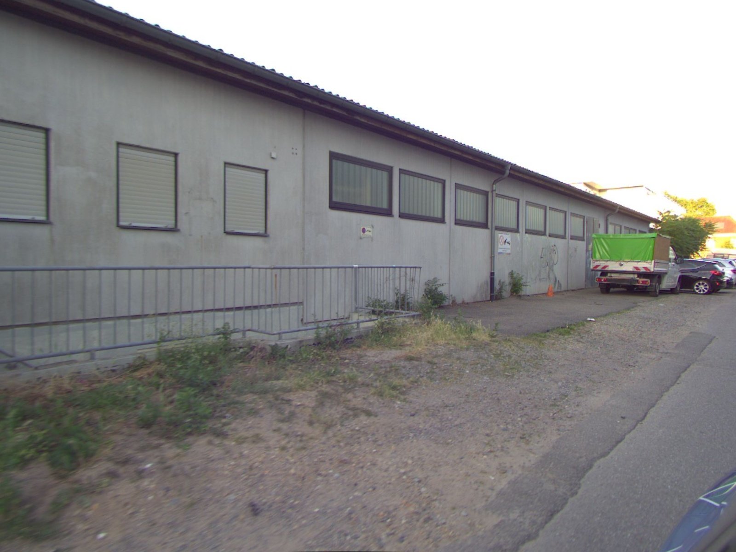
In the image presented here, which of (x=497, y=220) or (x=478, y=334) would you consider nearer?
(x=478, y=334)

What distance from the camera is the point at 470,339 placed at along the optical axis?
256 inches

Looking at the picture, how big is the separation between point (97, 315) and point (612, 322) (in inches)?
365

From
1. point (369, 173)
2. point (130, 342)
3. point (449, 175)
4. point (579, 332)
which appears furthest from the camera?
point (449, 175)

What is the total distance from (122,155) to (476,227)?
9.17 meters

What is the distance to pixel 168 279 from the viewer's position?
5.98 meters

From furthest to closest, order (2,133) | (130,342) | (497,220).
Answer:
(497,220) → (130,342) → (2,133)

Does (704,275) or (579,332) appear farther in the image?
(704,275)

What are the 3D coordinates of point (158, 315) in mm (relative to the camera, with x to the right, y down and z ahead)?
(-2778, 505, 5943)

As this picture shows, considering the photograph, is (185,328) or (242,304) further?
(242,304)

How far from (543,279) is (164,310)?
1399 centimetres

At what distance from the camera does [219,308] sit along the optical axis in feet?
21.7

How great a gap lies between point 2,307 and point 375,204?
6.31 m

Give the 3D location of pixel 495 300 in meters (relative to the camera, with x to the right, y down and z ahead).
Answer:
(3.47, 0.64, 12.64)

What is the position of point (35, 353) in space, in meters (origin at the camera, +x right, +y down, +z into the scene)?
(-3.69, 0.82, 4.91)

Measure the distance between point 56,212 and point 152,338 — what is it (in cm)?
178

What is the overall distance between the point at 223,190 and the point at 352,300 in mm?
3322

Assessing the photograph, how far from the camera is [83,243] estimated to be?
17.2 feet

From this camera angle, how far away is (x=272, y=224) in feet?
24.0

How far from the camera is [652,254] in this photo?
16.0m

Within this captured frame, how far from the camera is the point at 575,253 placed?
1866 centimetres

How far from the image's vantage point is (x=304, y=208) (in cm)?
783

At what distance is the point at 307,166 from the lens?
7864 millimetres
